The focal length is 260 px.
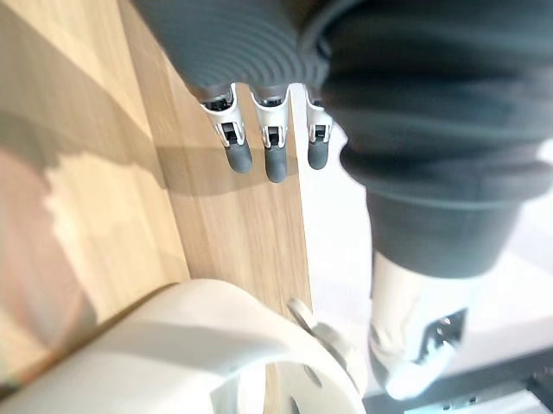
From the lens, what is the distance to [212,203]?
122 millimetres

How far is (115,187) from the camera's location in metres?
0.08

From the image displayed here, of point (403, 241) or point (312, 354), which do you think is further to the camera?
point (312, 354)

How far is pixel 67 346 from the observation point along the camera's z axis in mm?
54

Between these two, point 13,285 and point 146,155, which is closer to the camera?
point 13,285

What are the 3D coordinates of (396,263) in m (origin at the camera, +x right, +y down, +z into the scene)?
(0.030, 0.013, 0.069)

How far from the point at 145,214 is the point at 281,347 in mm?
68

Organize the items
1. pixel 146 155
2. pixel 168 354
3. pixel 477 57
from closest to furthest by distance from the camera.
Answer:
pixel 477 57
pixel 168 354
pixel 146 155

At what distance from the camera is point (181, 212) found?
0.12 meters

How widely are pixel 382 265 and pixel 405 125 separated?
0.04 meters

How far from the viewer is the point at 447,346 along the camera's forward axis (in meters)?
0.08

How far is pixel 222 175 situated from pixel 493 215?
3.90 inches

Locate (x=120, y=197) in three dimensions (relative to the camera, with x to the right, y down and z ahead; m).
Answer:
(-0.053, -0.006, 0.084)

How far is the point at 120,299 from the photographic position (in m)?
0.08

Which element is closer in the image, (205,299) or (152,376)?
(152,376)

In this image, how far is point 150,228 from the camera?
0.326 feet

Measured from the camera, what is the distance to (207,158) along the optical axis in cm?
11.7

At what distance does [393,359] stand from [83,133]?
11.6 cm

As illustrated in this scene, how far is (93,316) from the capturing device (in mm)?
64

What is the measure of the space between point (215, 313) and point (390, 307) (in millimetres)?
58

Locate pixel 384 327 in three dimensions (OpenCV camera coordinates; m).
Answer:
(0.032, 0.036, 0.083)

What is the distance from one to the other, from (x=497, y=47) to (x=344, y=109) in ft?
0.09

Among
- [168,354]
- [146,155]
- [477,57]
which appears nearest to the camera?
[477,57]
